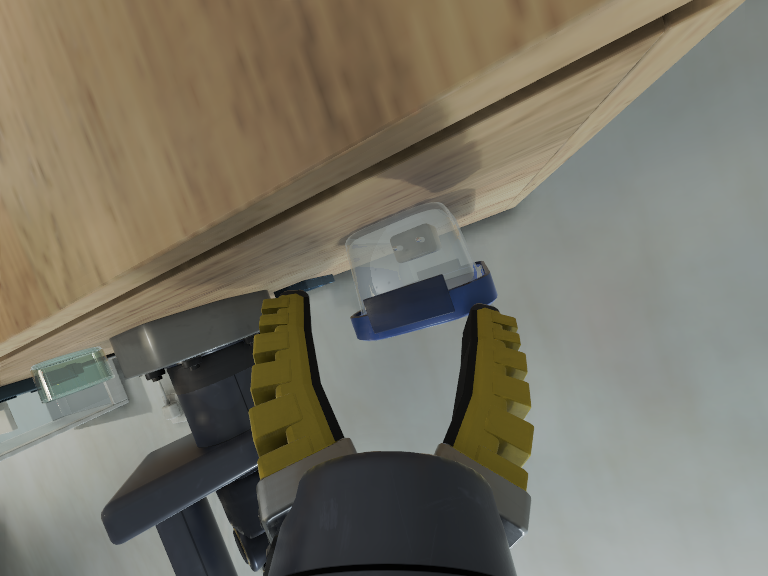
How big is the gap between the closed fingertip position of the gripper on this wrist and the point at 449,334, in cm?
40.2

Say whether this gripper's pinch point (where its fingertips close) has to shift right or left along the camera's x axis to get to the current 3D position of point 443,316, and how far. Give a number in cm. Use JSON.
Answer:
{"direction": "right", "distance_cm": 3.0}

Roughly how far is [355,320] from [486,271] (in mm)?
89

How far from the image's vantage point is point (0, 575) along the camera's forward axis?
1440mm

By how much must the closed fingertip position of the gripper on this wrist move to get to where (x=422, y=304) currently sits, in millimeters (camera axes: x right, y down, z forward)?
(19, -10, 32)

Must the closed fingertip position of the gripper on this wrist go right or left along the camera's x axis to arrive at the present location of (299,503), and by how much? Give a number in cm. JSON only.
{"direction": "left", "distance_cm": 1.9}

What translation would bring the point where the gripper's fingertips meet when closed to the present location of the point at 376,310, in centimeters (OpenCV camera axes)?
(-0.7, -0.6, 4.1)

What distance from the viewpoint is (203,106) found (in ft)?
0.278

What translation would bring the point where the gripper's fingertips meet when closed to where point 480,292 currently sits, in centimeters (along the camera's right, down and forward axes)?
(5.1, -1.7, 3.1)

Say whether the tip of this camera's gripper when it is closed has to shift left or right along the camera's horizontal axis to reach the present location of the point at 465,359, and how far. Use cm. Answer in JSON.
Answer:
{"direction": "right", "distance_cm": 2.9}

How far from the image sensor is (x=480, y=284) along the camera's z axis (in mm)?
153

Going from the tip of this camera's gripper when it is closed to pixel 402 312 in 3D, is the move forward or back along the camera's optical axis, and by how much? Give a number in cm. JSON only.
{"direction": "forward", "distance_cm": 3.7}

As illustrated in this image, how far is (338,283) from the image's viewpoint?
21.82 inches

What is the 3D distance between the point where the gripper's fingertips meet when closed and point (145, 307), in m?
0.172

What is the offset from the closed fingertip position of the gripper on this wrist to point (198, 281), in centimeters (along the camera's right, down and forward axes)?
(-11.0, -2.3, 3.8)

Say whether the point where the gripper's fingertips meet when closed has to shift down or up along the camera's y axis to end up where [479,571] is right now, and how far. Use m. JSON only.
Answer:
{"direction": "down", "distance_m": 0.026}

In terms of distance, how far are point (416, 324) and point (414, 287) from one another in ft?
0.070

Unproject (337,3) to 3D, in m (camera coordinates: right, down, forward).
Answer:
(-0.011, -0.070, 0.068)

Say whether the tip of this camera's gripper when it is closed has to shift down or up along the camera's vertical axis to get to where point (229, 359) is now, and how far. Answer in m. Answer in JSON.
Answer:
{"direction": "down", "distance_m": 0.060}

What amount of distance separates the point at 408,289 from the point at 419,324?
21 mm
